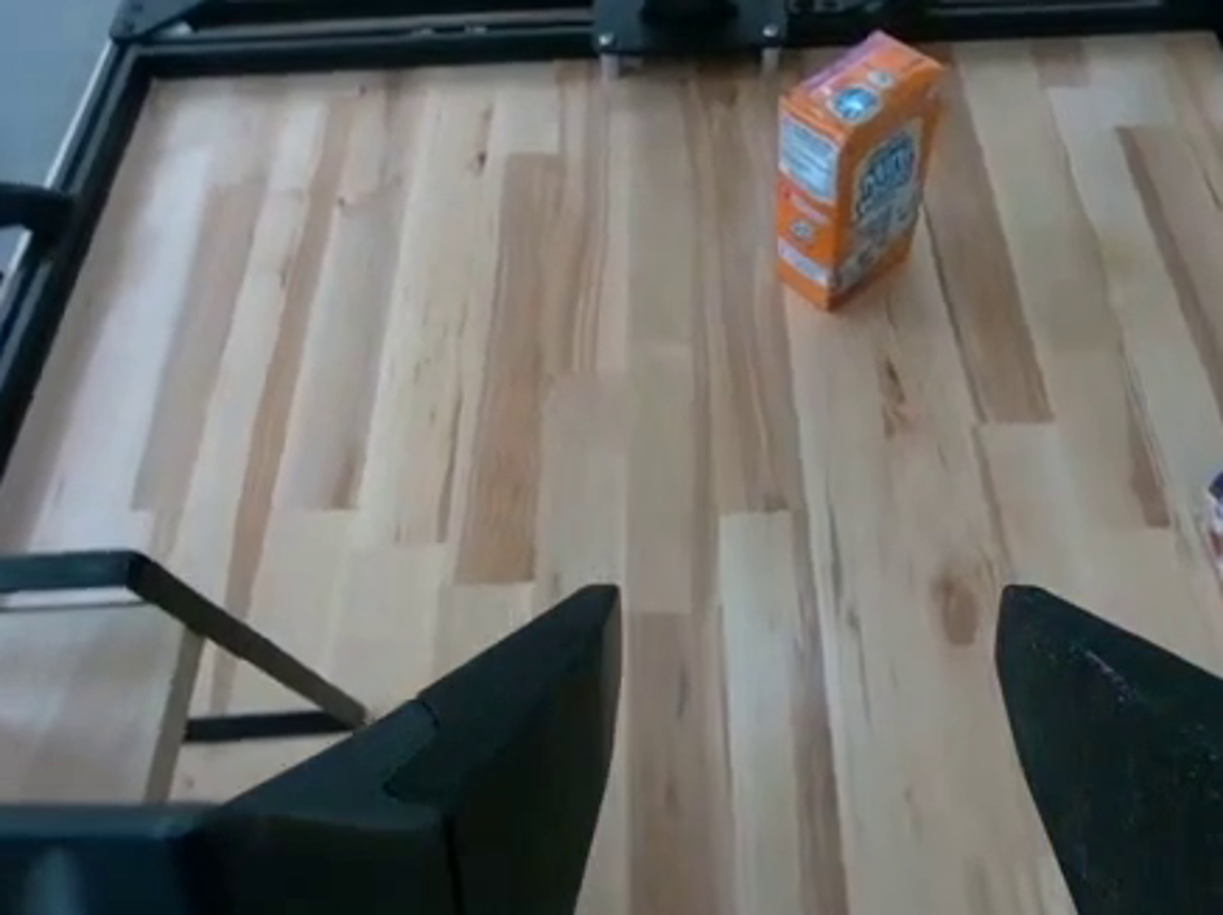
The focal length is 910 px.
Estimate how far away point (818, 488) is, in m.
0.455
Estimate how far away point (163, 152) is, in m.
0.575
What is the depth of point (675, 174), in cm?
56.0
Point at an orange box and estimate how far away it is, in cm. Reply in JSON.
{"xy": [860, 116], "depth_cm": 40.6}
